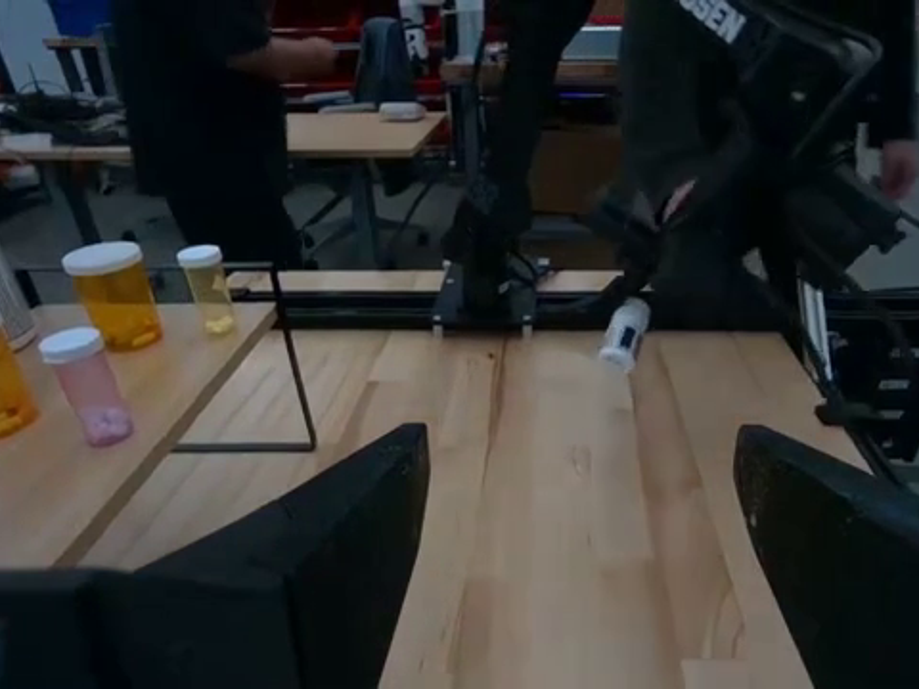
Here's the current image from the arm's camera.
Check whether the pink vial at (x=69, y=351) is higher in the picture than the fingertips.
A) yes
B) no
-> A
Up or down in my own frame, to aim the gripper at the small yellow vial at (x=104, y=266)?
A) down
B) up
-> A
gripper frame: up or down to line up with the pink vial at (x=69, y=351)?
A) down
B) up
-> A
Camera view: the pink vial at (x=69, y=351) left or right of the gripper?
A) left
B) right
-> A
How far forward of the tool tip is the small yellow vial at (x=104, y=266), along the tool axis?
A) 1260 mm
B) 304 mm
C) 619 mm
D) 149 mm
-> B
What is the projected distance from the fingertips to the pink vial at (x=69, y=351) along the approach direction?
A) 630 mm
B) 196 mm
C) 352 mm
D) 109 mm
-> B
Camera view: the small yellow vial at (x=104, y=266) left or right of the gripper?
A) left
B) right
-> A
